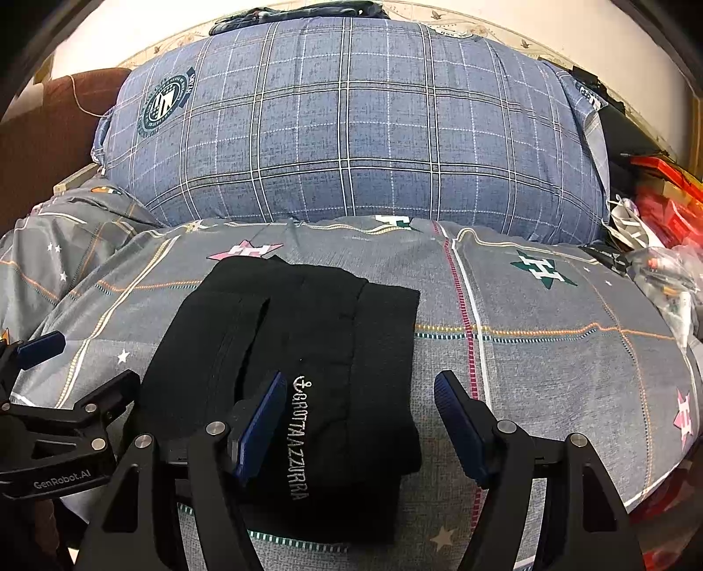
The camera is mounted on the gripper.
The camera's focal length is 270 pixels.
[request] Which is farther out, pixel (469, 499) or pixel (321, 126)?
[reply] pixel (321, 126)
[request] distance camera pixel (251, 284)
(Unit: millimeters)
[reply] 169 mm
[request] Compute the depth of pixel (165, 255) in camera coordinates. (Unit: millimeters)
[reply] 317 mm
[request] How far is pixel (251, 284) away from pixel (321, 126) (millimeters)?
[reply] 355 mm
[request] Farther one, pixel (227, 388) or pixel (244, 109)?
[reply] pixel (244, 109)
